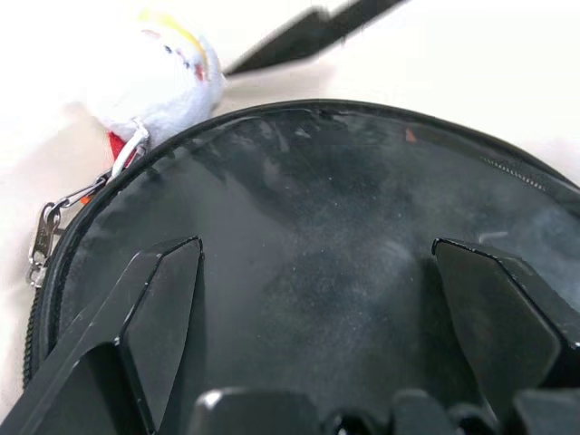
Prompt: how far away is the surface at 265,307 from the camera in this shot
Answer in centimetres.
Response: 9.7

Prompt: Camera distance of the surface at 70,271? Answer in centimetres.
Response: 9.6

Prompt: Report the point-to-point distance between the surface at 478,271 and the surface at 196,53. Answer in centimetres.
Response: 13.1

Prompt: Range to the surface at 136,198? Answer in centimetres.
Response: 11.7

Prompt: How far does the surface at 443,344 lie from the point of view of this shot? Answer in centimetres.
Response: 9.6

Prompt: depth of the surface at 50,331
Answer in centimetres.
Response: 8.5

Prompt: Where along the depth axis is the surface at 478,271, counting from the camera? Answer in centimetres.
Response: 8.0

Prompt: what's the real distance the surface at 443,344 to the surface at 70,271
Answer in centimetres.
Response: 10.2

